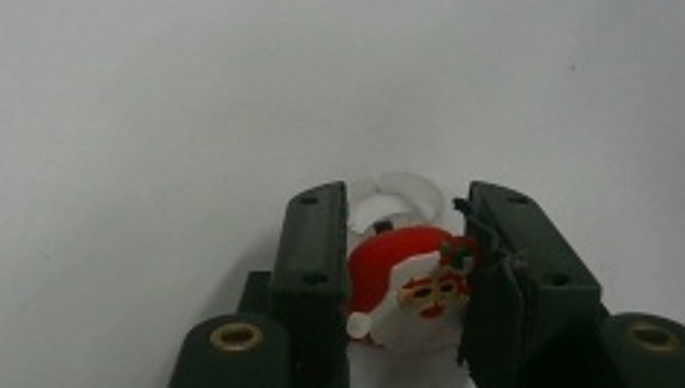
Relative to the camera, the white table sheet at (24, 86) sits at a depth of 134 mm.
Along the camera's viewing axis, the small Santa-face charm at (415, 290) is 84 mm out.
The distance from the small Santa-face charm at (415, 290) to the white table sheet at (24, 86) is 98 mm.
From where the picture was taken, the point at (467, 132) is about 134 mm away.
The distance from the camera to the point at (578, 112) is 139 mm.
